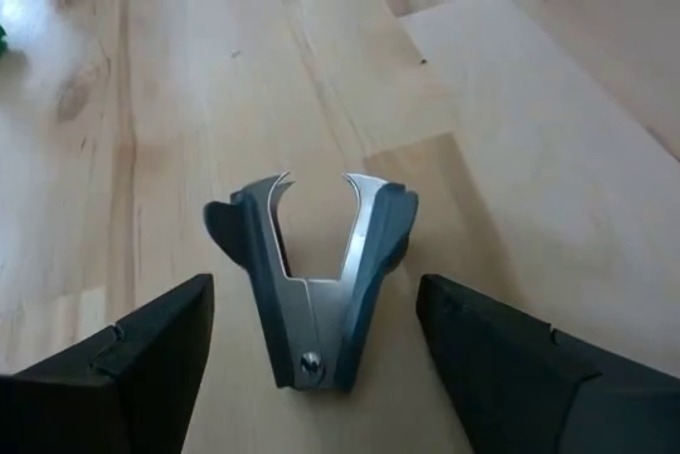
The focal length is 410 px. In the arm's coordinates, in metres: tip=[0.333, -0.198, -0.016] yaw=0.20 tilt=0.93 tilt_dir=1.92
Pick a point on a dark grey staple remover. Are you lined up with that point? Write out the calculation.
Dark grey staple remover: pixel (311, 284)
Going straight down, the gripper lands at: (322, 301)
Error right in the picture ≈ 0.001 m
Error up in the picture ≈ -0.006 m, ignoring height (the point only appears above the landing spot because of the viewpoint)
Picture right, in the arm's axes = (cos(yaw), sin(yaw)) = (cos(0.20), sin(0.20)) = (0.980, 0.199)
Picture up, in the arm's axes = (-sin(yaw), cos(yaw)) = (-0.199, 0.980)
Move = error right * picture right + error up * picture up = 0.001 * (0.980, 0.199) + (-0.006) * (-0.199, 0.980) = (0.002, -0.006) m
Goal = tip + move = (0.333, -0.198) + (0.002, -0.006) = (0.335, -0.204) m
Length of the move = sqrt(0.002^2 + (-0.006)^2) = 0.006 m
Lined up (within 0.02 m)? 0.006 < 0.02, so yes
